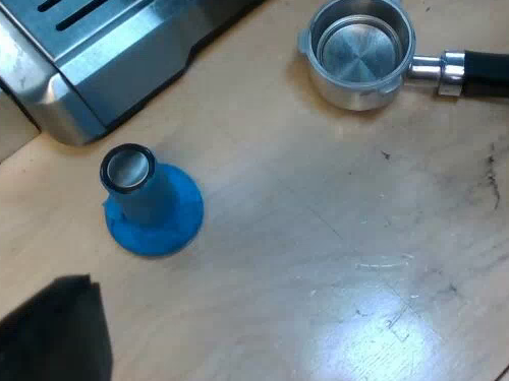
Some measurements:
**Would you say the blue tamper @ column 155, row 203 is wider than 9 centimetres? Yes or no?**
No.

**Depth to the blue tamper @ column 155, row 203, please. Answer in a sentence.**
Seen from the camera, the blue tamper @ column 155, row 203 lies at a depth of 29.2 centimetres.

